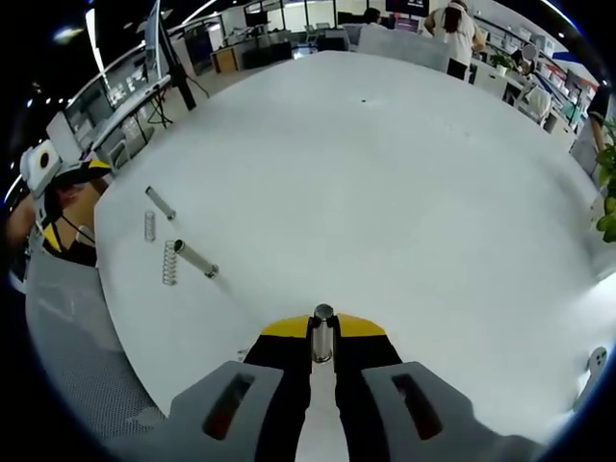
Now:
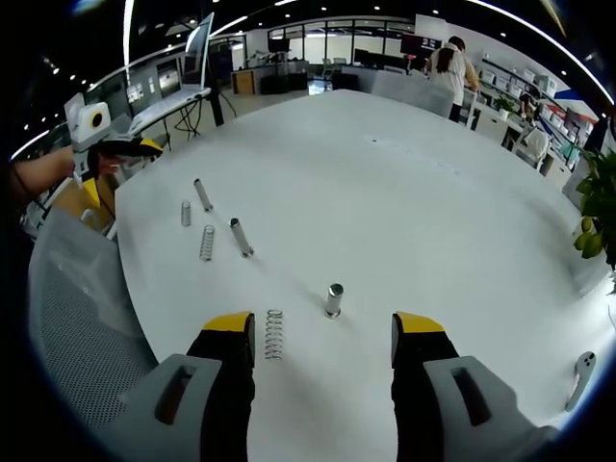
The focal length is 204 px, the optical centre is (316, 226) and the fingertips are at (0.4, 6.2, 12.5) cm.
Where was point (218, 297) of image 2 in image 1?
[188, 325]
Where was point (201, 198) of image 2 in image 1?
[160, 207]
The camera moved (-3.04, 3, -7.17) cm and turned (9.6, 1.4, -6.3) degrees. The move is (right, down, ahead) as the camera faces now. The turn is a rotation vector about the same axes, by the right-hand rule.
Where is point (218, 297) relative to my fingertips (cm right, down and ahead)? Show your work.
Same point in image 1: (188, 325)
Lens distortion: too large to triangulate
Estimated depth ≈ 20.3 cm
Right of the camera ≈ -11.1 cm
Down from the camera ≈ 8.1 cm
From the fingertips = (right, down, depth) − fingertips = (-11.1, 8.1, 20.3) − (0.4, 6.2, 12.5) = (-11.5, 1.9, 7.8) cm
Would the fingertips close on that exact spot? no
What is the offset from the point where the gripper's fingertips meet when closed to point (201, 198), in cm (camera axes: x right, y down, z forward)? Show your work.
Same point in image 1: (160, 207)
Lens distortion: too large to triangulate
Estimated depth ≈ 28.0 cm
Right of the camera ≈ -18.0 cm
Down from the camera ≈ -4.4 cm
From the fingertips = (right, down, depth) − fingertips = (-18.0, -4.4, 28.0) − (0.4, 6.2, 12.5) = (-18.4, -10.6, 15.5) cm
Would the fingertips close on that exact spot? no
